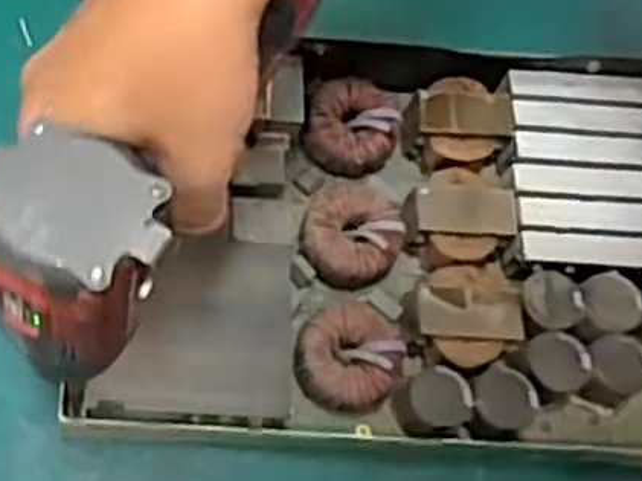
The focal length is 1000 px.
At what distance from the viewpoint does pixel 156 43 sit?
1.035 ft

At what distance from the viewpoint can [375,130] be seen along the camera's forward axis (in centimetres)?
53.5

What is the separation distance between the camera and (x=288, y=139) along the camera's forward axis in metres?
0.530

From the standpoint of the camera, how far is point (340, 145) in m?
0.533

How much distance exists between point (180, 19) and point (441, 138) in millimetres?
253

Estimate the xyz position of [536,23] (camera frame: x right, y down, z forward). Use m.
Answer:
(0.131, -0.135, 0.640)

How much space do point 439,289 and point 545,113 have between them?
0.122 metres

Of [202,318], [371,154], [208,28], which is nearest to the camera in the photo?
[208,28]

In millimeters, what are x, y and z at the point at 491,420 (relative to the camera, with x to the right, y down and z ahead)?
(77, 83, 486)

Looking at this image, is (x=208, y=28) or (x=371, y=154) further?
(x=371, y=154)

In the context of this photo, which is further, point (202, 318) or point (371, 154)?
point (371, 154)

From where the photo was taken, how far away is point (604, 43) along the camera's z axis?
2.077 feet

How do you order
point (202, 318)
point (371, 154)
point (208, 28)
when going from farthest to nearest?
point (371, 154)
point (202, 318)
point (208, 28)

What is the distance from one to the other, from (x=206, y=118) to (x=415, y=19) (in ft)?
1.094

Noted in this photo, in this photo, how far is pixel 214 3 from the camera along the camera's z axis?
313mm

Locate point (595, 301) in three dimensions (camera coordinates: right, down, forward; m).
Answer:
(0.133, 0.029, 0.521)

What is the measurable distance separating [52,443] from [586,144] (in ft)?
1.039

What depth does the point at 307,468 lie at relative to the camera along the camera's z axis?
500 millimetres

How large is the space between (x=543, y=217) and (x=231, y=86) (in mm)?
251

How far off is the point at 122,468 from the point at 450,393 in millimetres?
160

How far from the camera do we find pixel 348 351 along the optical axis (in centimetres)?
49.5

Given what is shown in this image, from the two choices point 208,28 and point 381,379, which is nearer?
point 208,28

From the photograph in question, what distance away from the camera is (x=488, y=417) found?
485mm
